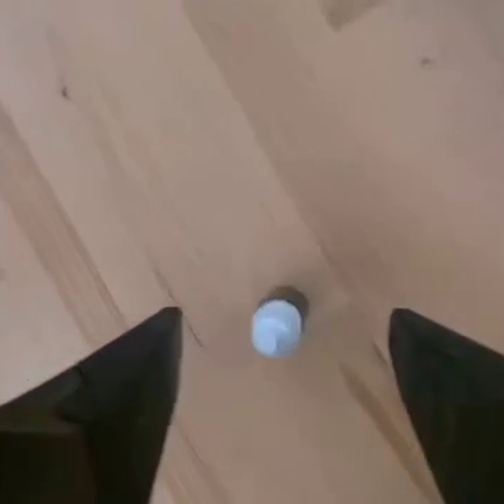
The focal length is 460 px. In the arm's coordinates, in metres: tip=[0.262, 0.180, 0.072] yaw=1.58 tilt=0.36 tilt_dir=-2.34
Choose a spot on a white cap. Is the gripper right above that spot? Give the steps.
White cap: at (276, 326)
Going straight down, the gripper lands at: (329, 271)
Error right in the image ≈ -0.014 m
Error up in the image ≈ -0.013 m
Image right, in the arm's axes = (cos(yaw), sin(yaw)) = (cos(1.58), sin(1.58)) = (-0.009, 1.000)
Image up, in the arm's axes = (-sin(yaw), cos(yaw)) = (-1.000, -0.009)
Move = error right × image right + error up × image up = -0.014 × (-0.009, 1.000) + (-0.013) × (-1.000, -0.009) = (0.013, -0.014) m
Target = tip + move = (0.262, 0.180) + (0.013, -0.014) = (0.275, 0.166) m
Distance to move = √(0.013² + (-0.014)²) = 0.019 m
Lined up (within 0.02 m)? 0.019 < 0.02, so yes
